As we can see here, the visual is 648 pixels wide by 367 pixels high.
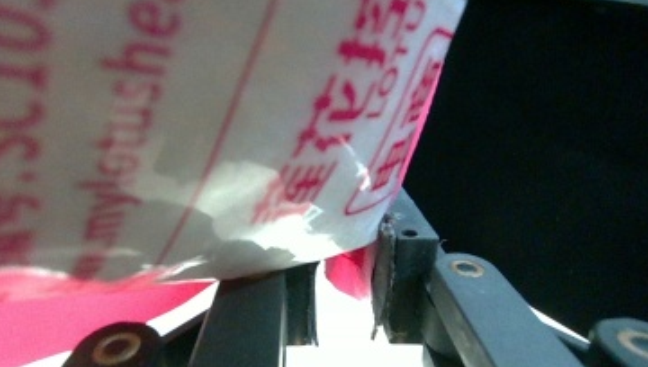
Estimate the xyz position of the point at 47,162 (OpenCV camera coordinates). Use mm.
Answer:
(-30, -2, 40)

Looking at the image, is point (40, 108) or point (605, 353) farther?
point (605, 353)

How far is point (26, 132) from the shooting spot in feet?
0.123

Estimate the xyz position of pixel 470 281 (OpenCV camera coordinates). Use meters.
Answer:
(0.026, 0.017, 0.071)

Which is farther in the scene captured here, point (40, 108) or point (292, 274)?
point (292, 274)

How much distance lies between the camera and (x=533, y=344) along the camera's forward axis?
5.6 centimetres

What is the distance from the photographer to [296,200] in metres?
0.061

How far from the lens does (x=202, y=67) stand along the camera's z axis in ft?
0.138

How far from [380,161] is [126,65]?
0.040m

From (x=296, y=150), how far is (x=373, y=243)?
0.036 metres

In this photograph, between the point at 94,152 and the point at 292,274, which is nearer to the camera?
the point at 94,152

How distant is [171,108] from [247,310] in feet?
0.115

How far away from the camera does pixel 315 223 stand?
0.067 metres

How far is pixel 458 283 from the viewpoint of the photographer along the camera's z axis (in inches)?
2.75

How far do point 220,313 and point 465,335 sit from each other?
3.8cm

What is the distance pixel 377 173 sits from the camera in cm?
6.6

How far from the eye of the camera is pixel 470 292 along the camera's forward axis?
0.222ft

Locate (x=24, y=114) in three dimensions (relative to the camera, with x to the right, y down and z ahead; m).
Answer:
(-0.030, -0.007, 0.037)

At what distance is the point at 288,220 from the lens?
0.064 m
